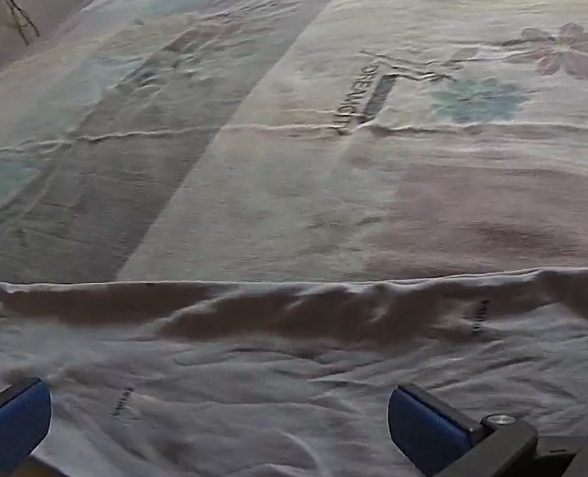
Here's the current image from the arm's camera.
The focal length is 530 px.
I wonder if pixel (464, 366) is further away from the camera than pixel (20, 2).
no
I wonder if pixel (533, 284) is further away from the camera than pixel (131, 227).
no
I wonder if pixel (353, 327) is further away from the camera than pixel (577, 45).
no
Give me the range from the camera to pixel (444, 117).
around 36.4 cm
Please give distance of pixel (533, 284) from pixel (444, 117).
around 17.1 cm
